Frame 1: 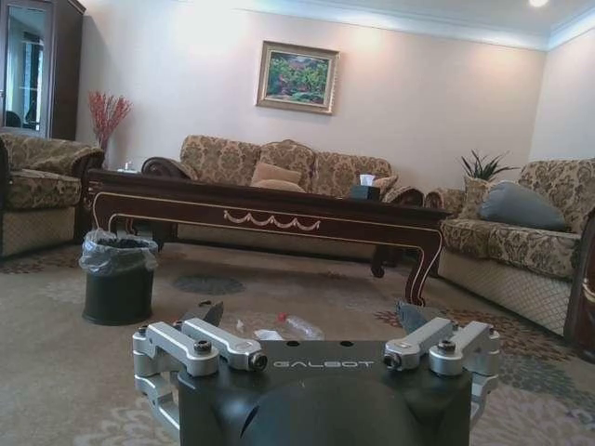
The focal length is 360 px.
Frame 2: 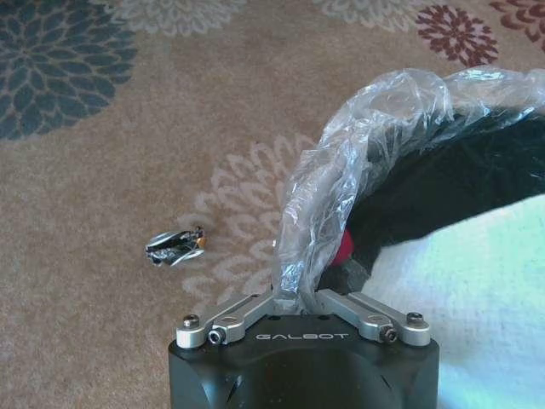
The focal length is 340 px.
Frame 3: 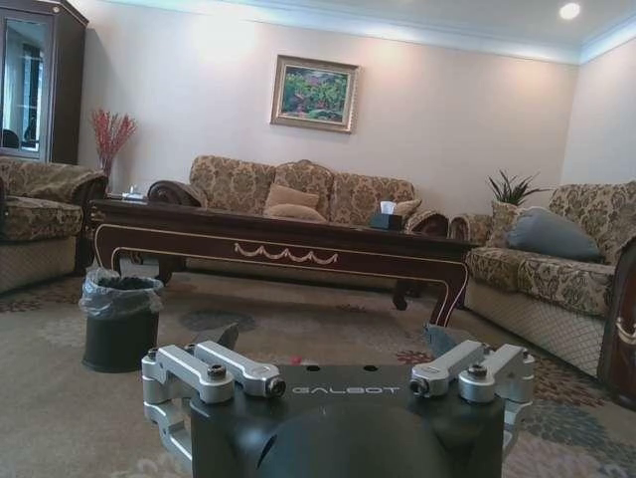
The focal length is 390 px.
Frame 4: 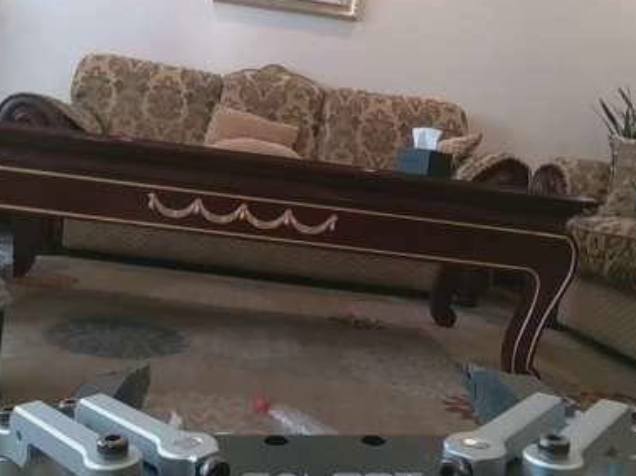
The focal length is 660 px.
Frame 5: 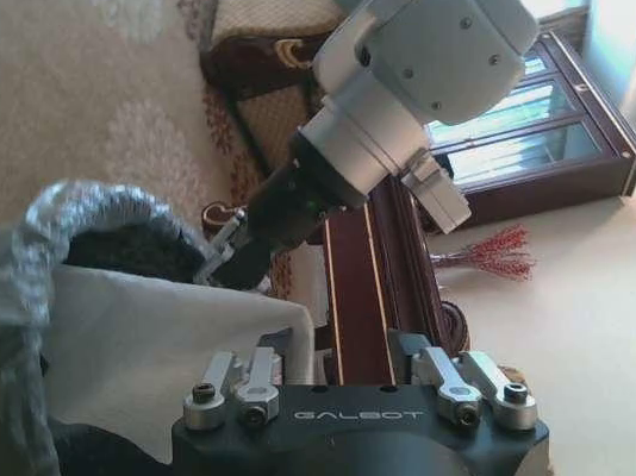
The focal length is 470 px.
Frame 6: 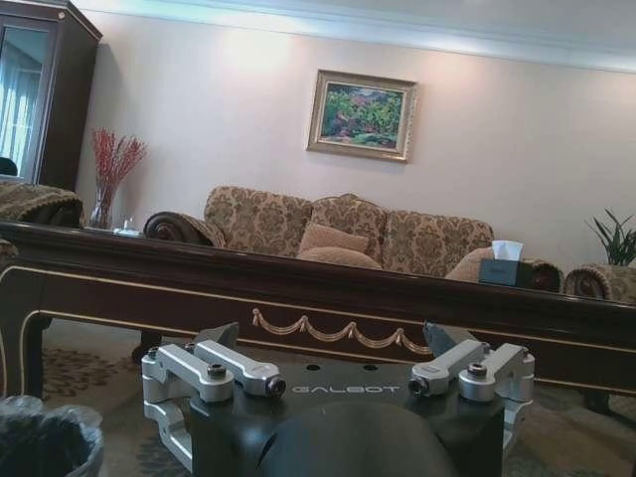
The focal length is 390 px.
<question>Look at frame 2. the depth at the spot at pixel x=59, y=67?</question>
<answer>0.60 m</answer>
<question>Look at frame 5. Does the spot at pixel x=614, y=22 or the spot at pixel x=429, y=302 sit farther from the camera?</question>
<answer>The spot at pixel x=614, y=22</answer>
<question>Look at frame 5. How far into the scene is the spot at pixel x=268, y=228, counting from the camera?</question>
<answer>0.31 m</answer>
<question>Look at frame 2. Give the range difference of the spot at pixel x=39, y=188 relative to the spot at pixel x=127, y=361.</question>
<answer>0.08 m</answer>
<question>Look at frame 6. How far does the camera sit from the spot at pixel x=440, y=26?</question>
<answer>3.12 m</answer>
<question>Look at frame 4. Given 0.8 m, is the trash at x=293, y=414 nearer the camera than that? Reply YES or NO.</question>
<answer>NO</answer>
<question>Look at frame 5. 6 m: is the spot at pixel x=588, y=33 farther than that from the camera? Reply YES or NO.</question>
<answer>NO</answer>
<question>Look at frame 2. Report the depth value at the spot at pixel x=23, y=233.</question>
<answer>0.47 m</answer>
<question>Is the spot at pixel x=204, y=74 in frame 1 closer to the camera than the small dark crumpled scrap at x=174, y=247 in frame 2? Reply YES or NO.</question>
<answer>NO</answer>
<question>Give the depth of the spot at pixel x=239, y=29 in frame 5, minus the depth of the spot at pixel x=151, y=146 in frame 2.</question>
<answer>0.76 m</answer>
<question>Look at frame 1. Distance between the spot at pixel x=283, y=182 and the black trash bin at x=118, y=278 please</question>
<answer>1.97 m</answer>
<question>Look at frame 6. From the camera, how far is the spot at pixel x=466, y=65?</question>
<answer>3.10 m</answer>
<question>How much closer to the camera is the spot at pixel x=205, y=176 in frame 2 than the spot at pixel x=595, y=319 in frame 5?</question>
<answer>2.31 m</answer>
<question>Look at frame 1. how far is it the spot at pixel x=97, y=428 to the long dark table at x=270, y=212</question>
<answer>1.15 m</answer>
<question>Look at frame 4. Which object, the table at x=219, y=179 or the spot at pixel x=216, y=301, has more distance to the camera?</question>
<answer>The spot at pixel x=216, y=301</answer>
